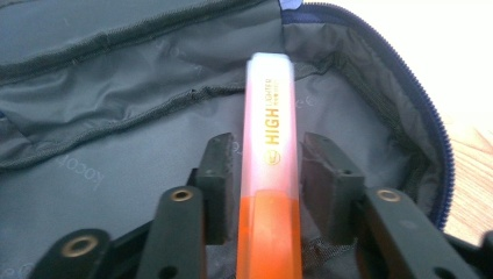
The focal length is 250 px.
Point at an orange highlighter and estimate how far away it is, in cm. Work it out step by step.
Position in the image: (269, 174)
Edge pixels: (242, 166), (297, 166)
Span in the image = 297 - 242 = 55 px
Actual span: about 1.9 cm
Depth = focal length * actual span / span in the image = 250 * 1.9 / 55 = 8.6 cm
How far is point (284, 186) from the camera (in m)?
0.086
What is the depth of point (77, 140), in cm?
12.9
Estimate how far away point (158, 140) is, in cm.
13.3
